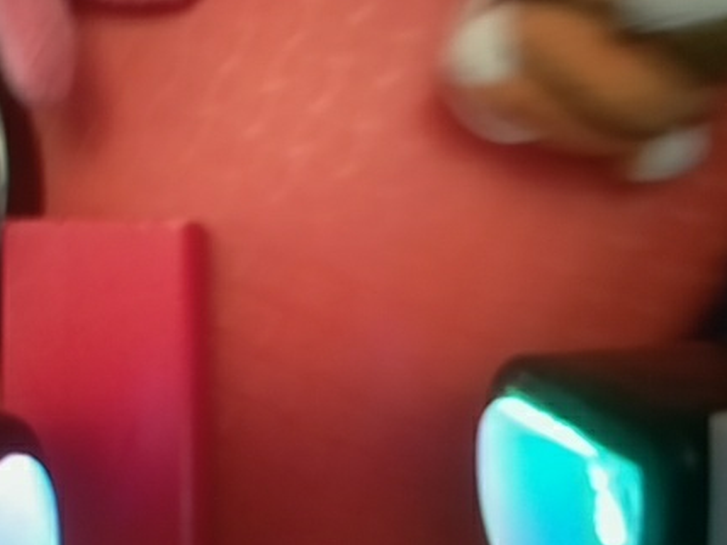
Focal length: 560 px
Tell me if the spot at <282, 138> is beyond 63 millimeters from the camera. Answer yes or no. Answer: Yes.
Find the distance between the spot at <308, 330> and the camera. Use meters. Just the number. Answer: 0.092
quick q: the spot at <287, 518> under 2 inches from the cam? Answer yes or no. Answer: No.
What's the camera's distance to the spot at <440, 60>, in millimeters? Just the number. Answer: 93
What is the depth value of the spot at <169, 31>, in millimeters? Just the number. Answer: 90
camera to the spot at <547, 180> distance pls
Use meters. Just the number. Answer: 0.094
